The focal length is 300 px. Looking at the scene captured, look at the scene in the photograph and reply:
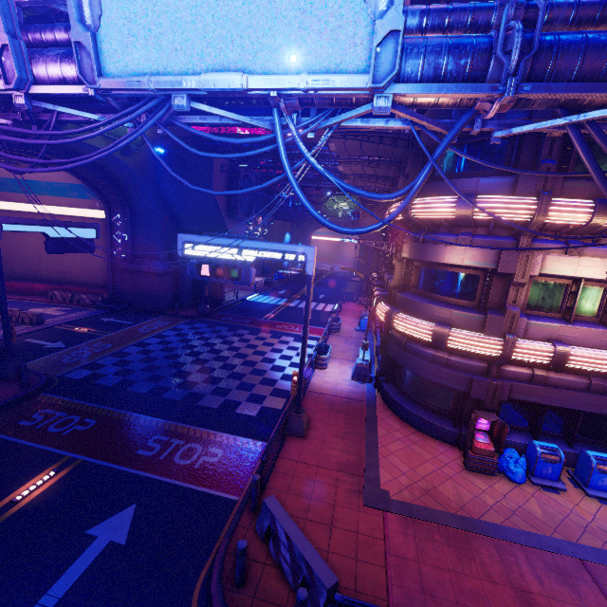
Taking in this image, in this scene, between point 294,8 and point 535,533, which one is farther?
point 535,533

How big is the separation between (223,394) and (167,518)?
261 inches

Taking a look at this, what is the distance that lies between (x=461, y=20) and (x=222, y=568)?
44.9 feet

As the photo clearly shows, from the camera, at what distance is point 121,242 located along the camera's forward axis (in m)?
26.8

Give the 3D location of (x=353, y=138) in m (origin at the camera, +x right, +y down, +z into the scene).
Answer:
(2.46, -8.13, 15.00)

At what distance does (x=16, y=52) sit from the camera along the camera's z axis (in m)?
7.47

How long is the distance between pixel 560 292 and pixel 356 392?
31.1ft

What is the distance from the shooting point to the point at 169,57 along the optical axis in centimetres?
679

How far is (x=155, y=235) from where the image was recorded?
26.1m

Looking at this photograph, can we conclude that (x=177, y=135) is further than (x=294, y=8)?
Yes

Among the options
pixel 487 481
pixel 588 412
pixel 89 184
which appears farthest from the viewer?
pixel 89 184

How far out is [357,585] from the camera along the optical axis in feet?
22.4

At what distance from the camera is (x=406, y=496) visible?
9383 mm

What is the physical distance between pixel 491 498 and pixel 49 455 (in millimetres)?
14346

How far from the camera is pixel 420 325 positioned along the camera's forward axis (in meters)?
11.9

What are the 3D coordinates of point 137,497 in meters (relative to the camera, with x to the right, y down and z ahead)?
(-4.79, 5.59, 8.74)

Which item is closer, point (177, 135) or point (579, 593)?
point (579, 593)

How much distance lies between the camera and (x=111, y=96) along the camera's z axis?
812 centimetres

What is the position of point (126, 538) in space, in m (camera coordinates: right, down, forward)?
(-4.42, 5.87, 7.59)

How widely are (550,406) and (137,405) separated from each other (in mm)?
16699

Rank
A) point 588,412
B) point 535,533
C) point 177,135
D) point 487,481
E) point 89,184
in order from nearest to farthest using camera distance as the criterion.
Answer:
point 535,533 < point 487,481 < point 588,412 < point 89,184 < point 177,135

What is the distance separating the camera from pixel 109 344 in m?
19.3

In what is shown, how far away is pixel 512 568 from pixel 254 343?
56.0 feet
